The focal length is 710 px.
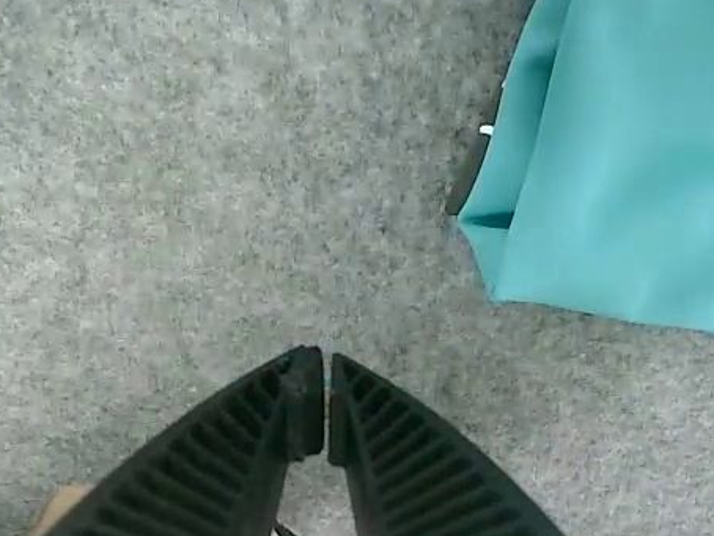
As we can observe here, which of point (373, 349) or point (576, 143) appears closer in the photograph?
point (576, 143)

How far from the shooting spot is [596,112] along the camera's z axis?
0.185m

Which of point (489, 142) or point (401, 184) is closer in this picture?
point (489, 142)

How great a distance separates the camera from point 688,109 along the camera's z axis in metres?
0.189

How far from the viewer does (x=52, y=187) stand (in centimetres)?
22.8

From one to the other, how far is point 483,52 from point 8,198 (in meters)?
0.156

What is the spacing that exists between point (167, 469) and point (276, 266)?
14.0 centimetres

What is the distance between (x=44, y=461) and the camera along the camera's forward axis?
263 millimetres

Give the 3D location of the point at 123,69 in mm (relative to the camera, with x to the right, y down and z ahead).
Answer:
(-70, -60, 215)

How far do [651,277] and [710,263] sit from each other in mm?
17

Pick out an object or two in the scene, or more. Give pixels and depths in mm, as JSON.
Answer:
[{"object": "teal shirt", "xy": [689, 113], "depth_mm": 189}]

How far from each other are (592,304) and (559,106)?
0.060 metres

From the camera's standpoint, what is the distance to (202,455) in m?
0.102

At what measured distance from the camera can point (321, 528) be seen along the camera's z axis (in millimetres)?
272

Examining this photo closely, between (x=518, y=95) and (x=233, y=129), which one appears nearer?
(x=518, y=95)

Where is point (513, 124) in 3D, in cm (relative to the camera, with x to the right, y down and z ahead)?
(4.5, -4.1, 20.1)

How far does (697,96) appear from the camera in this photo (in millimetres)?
188

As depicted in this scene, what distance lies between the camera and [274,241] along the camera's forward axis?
234 millimetres
